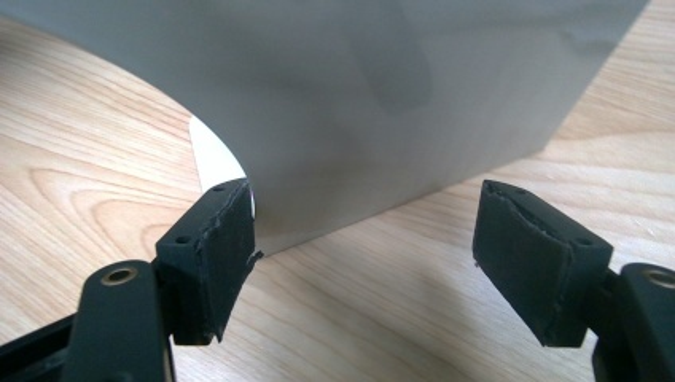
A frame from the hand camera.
(1) I need to know: is point (102, 85) nearer the camera than point (519, 226) is?
Solution: no
(2) Figure out whether point (42, 237) or point (109, 124) is nearer the camera. Answer in a sentence.
Solution: When point (109, 124) and point (42, 237) are compared by distance to the camera, the closer is point (42, 237).
(3) Estimate the true distance between point (102, 85) and point (502, 163). Answer in a sentence.
Solution: A string stretched from point (102, 85) to point (502, 163) would measure 20.6 cm.
(4) Tell me how far into the scene point (502, 163) sits, measured from the camera. Answer in a sentence.
Solution: Point (502, 163) lies at roughly 13.3 cm from the camera.
(5) Camera-to-point (241, 191) range? Answer in a sentence.
Solution: The depth of point (241, 191) is 8.6 cm.
(6) Can you tell how far point (214, 177) is from the camera? Answer in a sentence.
Solution: Point (214, 177) appears at a camera distance of 14.5 cm.
